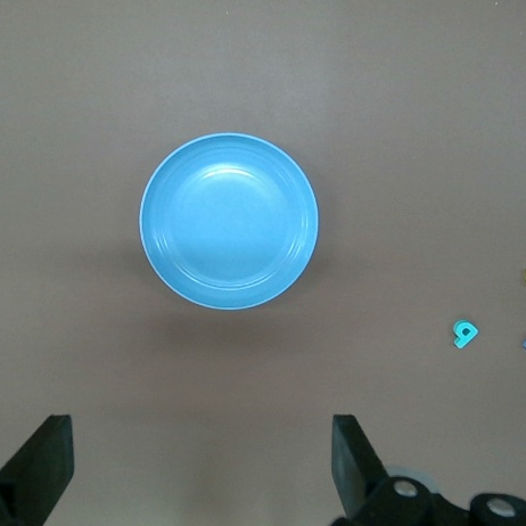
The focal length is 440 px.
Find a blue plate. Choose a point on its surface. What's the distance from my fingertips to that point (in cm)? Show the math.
Where the fingertips would meet: at (203, 424), depth ≈ 16.4 cm
Blue plate: at (229, 215), depth ≈ 50.9 cm
Forward = object depth − fingertip depth = 50.9 − 16.4 = 34.5 cm
Right of the fingertips ≈ 0.8 cm
Down from the fingertips ≈ -11.0 cm
Total distance = √(forward² + right² + down²) = √(34.5² + 0.8² + (-11.0)²) = 36.2 cm
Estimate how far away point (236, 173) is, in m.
0.499
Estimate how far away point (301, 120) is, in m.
0.492
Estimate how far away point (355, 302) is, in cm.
53.3
